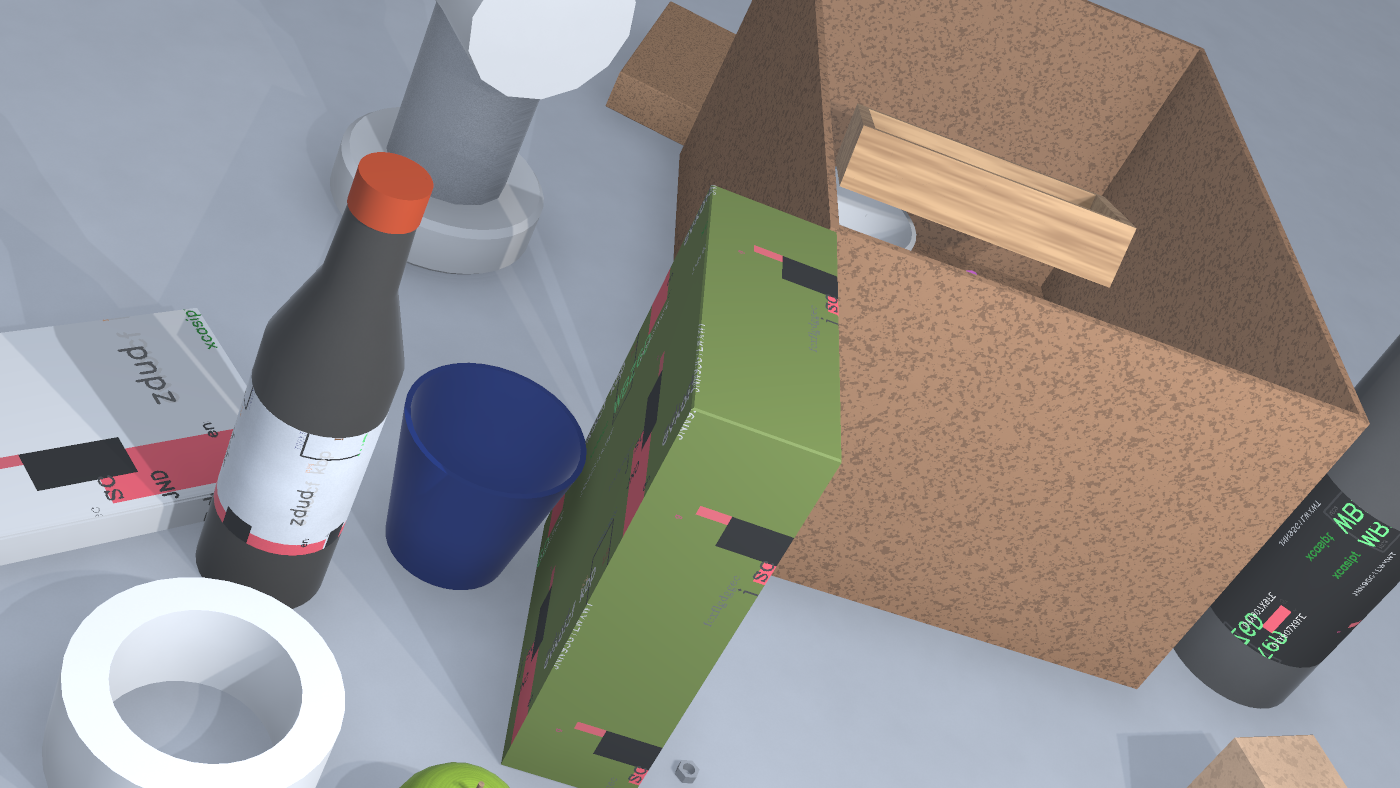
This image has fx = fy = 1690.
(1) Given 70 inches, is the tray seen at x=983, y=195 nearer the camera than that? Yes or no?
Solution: yes
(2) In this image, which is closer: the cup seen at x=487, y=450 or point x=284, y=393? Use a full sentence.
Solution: Between the cup seen at x=487, y=450 and point x=284, y=393, the lens is nearest to point x=284, y=393.
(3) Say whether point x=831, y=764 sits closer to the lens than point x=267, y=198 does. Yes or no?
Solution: yes
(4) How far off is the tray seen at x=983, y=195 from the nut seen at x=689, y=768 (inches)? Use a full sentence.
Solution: Measured in 3D, the distance from the nut seen at x=689, y=768 to the tray seen at x=983, y=195 is 15.4 inches.
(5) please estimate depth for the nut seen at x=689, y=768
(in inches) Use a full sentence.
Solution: The distance between the lens and the nut seen at x=689, y=768 is 31.7 inches.
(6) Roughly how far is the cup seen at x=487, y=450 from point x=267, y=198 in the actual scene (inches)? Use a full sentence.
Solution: As the crow flies, the cup seen at x=487, y=450 to point x=267, y=198 is 9.8 inches.
